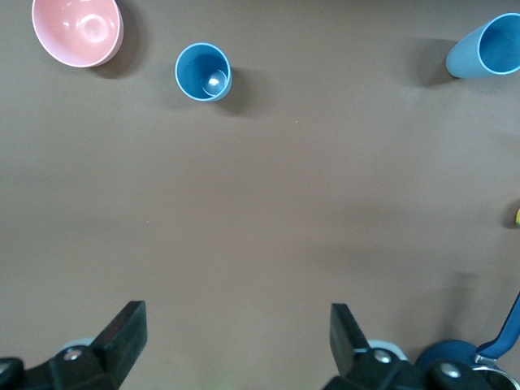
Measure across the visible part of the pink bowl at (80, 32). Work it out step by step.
Real size ≈ 13.4 cm
Edge pixels: (36, 33), (123, 33)
Size in the image = 123 − 36 = 87 px
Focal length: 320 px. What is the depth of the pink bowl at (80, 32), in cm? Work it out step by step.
Depth = focal length × real size / size in the image = 320 × 13.4 / 87 = 49.3 cm
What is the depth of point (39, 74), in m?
0.55
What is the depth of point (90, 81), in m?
0.55
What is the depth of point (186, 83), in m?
0.48
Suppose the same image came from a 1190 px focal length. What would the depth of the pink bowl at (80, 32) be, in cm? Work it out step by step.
Depth = focal length × real size / size in the image = 1190 × 13.4 / 87 = 183.3 cm
